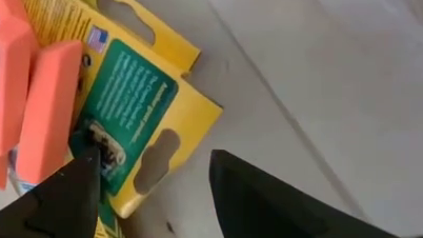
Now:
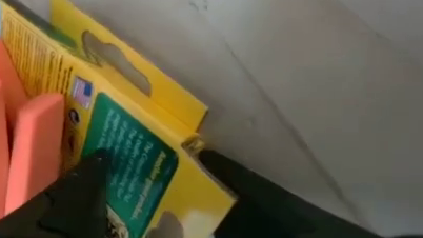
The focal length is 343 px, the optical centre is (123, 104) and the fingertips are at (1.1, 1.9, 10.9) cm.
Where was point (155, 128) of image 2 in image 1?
[160, 64]
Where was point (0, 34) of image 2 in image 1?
out of view
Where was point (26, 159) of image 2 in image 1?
[50, 89]
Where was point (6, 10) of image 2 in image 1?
out of view
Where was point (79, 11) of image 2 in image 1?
out of view
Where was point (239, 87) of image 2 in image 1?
[218, 37]
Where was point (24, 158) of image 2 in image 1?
[48, 89]
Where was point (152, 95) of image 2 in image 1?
[155, 43]
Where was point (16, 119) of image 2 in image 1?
[38, 59]
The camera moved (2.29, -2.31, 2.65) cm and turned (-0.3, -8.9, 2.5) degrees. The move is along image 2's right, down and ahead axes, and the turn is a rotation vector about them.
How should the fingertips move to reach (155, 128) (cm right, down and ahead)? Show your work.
In image 1: (160, 64)
Lens distortion: small
Corrected for the turn = (160, 64) rotated by (0.3, 8.9, -2.5) degrees = (213, 58)
Parallax in y = 58 − 128 = -70 px
Pixels from centre = 58 − 104 = -46 px
Depth = (focal length × move down − pixels from centre × move ahead) / parallax = (343 × (-2.31) − (-46) × 2.65) / (-70) = (-792.33 − (-121.9)) / (-70) = -670.43 / (-70) = 9.6 cm
Right of the camera = (x − centre x) × depth / focal length = (155 − 123) × 9.6 / 343 = 0.9 cm
Down from the camera = (y − centre y) × depth / focal length = (128 − 104) × 9.6 / 343 = 0.7 cm
Offset = (right, down, depth) − fingertips = (0.9, 0.7, 9.6) − (1.1, 1.9, 10.9) = (-0.2, -1.2, -1.3) cm
Between the fingers? maybe
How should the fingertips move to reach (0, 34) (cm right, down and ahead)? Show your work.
In image 1: out of view, so can't triangulate
Depth ≈ 13.3 cm
Right of the camera = (x − centre x) × depth / focal length = (0 − 123) × 13.3 / 343 = -4.8 cm
Down from the camera = (y − centre y) × depth / focal length = (34 − 104) × 13.3 / 343 = -2.7 cm
Offset = (right, down, depth) − fingertips = (-4.8, -2.7, 13.3) − (1.1, 1.9, 10.9) = (-5.9, -4.6, 2.4) cm
Between the fingers? no
